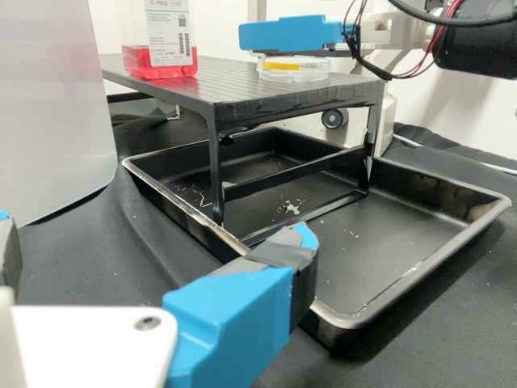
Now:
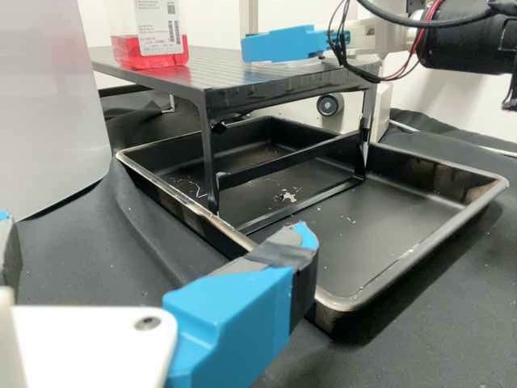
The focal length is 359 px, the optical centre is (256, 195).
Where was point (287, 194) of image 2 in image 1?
[290, 206]
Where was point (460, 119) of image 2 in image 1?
[464, 133]
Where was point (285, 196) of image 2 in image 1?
[288, 208]
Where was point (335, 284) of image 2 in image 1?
[338, 300]
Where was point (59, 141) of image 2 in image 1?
[67, 147]
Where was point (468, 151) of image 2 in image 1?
[471, 168]
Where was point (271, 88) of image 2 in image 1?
[278, 103]
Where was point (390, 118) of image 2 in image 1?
[394, 132]
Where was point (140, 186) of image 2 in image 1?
[146, 194]
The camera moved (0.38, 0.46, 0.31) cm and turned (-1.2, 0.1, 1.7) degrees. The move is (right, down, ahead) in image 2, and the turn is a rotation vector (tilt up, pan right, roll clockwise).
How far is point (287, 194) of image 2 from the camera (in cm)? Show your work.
Same point in image 1: (290, 206)
Lens distortion: small
With the camera's turn undone = (290, 206) rotated by (1.2, -0.1, -1.7) degrees = (290, 197)
Parallax in x = 290 − 287 = 3 px, too small to triangulate
Estimated depth ≈ 46.5 cm
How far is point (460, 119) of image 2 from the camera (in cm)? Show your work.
Same point in image 1: (464, 133)
Lens distortion: small
With the camera's turn undone = (464, 133) rotated by (1.2, -0.1, -1.7) degrees = (462, 119)
Parallax in x = 462 − 460 = 2 px, too small to triangulate
Estimated depth ≈ 69.2 cm
